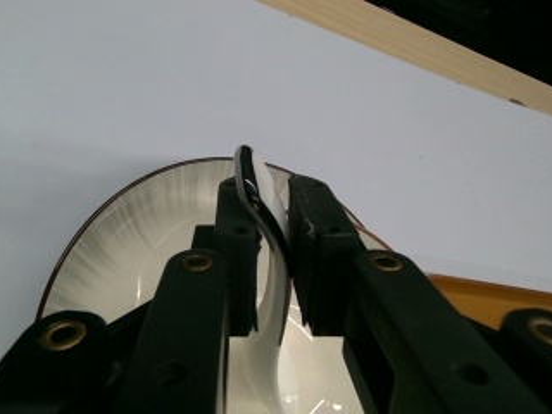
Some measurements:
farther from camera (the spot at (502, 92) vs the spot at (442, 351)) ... The spot at (502, 92)
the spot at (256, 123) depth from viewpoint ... 248 mm
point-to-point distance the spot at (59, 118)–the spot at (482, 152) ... 357 mm
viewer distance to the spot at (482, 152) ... 369 mm
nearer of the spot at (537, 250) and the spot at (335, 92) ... The spot at (335, 92)
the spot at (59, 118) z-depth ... 189 mm
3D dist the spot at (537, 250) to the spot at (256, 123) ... 281 mm
